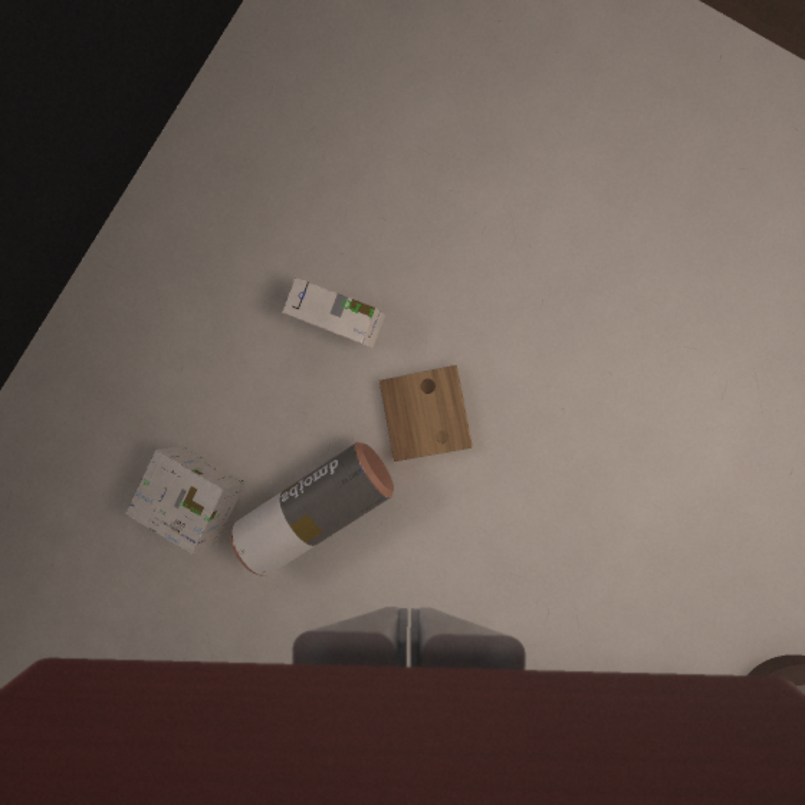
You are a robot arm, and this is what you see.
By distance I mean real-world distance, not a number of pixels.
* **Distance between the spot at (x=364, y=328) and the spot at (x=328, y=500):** 138 mm
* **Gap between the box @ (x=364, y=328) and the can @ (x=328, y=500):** 80 mm
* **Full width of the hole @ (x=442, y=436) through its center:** 11 mm
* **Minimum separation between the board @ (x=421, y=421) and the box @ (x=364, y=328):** 29 mm
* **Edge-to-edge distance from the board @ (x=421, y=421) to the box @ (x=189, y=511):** 139 mm
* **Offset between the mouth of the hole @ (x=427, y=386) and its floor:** 8 mm
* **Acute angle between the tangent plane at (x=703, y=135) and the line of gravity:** 90 degrees
